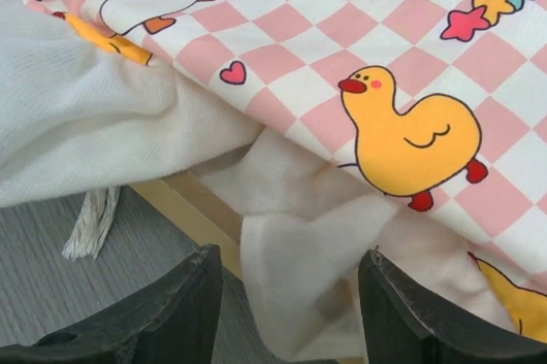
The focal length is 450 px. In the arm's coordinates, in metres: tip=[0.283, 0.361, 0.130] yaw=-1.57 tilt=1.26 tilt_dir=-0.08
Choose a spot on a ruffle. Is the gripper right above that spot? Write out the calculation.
Ruffle: pixel (310, 263)
Spot straight below the gripper: (288, 259)
Gap right in the picture ≈ 0.004 m
Gap up in the picture ≈ -0.004 m
Picture right, in the arm's axes = (cos(yaw), sin(yaw)) = (cos(-1.57), sin(-1.57)) = (0.001, -1.000)
Picture up, in the arm's axes = (-sin(yaw), cos(yaw)) = (1.000, 0.001)
Move = gap right × picture right + gap up × picture up = 0.004 × (0.001, -1.000) + (-0.004) × (1.000, 0.001) = (-0.004, -0.004) m
Goal = tip + move = (0.283, 0.361) + (-0.004, -0.004) = (0.279, 0.357) m
Distance to move = √((-0.004)² + (-0.004)²) = 0.006 m
Lined up (within 0.02 m)? 0.006 < 0.02, so yes
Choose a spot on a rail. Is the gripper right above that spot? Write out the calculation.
Rail: pixel (197, 211)
Spot straight below the gripper: (288, 259)
Gap right in the picture ≈ -0.031 m
Gap up in the picture ≈ 0.019 m
Picture right, in the arm's axes = (cos(yaw), sin(yaw)) = (cos(-1.57), sin(-1.57)) = (0.001, -1.000)
Picture up, in the arm's axes = (-sin(yaw), cos(yaw)) = (1.000, 0.001)
Move = gap right × picture right + gap up × picture up = -0.031 × (0.001, -1.000) + 0.019 × (1.000, 0.001) = (0.019, 0.031) m
Goal = tip + move = (0.283, 0.361) + (0.019, 0.031) = (0.302, 0.392) m
Distance to move = √(0.019² + 0.031²) = 0.036 m
Lined up (within 0.02 m)? 0.036 ≥ 0.02, so no
